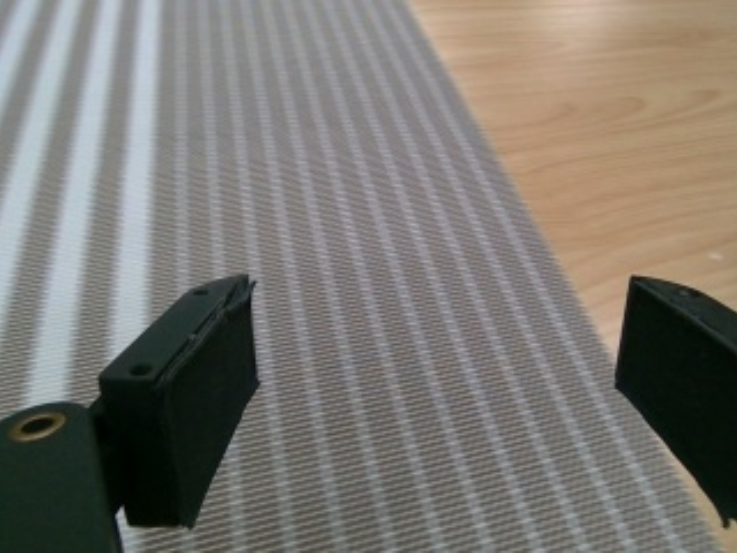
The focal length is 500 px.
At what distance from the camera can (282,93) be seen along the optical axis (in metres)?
0.254

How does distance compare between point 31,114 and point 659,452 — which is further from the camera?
point 31,114

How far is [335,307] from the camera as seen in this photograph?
17.7 centimetres

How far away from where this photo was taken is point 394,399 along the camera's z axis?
0.516 feet

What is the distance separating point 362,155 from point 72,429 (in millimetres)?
184

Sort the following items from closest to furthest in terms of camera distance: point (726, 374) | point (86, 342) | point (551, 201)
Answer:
point (726, 374) < point (86, 342) < point (551, 201)

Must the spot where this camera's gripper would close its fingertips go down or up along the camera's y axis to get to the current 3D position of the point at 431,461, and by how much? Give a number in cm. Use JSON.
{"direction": "down", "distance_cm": 4.7}

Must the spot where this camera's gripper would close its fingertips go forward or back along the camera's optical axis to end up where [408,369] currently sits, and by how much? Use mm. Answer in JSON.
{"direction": "forward", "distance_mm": 51}

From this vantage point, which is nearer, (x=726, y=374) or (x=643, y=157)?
(x=726, y=374)

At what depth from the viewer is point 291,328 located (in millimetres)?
171

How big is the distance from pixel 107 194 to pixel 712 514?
0.782 feet

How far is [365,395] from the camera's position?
0.158 m

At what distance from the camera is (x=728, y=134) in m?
0.251

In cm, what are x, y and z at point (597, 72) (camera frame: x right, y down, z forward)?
(13.3, -11.8, 28.2)

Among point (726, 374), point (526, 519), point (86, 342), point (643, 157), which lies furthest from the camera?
point (643, 157)

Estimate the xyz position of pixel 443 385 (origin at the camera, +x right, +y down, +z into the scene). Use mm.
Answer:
(24, 35, 160)

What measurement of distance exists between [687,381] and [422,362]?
0.095m

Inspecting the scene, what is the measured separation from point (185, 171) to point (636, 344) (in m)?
0.188

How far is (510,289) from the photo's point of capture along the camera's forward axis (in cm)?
18.5

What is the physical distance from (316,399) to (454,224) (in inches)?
3.61

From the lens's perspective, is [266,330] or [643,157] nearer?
[266,330]

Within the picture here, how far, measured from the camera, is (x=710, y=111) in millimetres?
264

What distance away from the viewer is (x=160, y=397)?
0.214 ft

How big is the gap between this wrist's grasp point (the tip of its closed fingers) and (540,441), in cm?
6.8

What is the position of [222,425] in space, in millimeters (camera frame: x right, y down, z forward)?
(-24, 24, 83)

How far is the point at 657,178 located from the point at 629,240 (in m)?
0.048

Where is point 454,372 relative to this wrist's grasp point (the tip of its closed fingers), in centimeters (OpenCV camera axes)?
(1.3, 2.4, 5.1)
